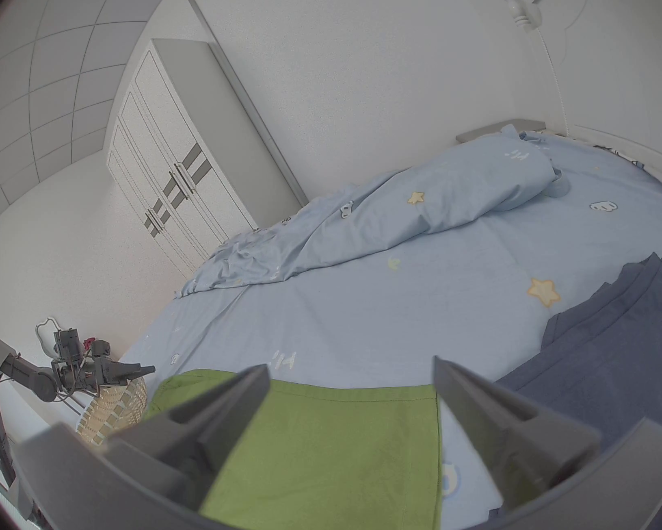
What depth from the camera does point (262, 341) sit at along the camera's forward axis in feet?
1.13

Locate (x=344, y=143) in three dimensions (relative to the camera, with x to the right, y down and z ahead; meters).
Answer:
(0.077, -0.786, 1.239)

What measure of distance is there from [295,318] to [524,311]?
322 mm

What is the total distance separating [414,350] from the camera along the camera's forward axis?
0.652 feet

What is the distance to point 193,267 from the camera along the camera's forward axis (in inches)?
73.42

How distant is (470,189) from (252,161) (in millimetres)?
1368

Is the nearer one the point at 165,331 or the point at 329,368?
the point at 329,368

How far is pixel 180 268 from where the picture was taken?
1990 millimetres

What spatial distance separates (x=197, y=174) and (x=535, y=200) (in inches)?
61.71

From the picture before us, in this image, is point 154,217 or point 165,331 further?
point 154,217

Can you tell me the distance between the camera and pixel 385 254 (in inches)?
14.82

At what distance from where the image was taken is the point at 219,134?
1.08 metres

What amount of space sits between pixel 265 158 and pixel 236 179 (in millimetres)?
358

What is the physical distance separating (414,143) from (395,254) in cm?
108.6

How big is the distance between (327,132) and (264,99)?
52.7cm

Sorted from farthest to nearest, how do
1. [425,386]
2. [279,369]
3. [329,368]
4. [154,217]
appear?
[154,217], [279,369], [329,368], [425,386]

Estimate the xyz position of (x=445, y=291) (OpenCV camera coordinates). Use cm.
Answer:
(14.1, 3.3, 23.7)

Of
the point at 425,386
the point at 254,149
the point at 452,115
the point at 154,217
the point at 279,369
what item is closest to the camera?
the point at 425,386

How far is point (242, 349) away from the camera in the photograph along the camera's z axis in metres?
0.35

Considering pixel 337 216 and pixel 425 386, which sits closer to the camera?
pixel 425 386

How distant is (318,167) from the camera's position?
1405mm

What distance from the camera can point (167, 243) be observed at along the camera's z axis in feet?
5.87

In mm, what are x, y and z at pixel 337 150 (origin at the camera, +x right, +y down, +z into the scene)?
(36, -758, 1284)
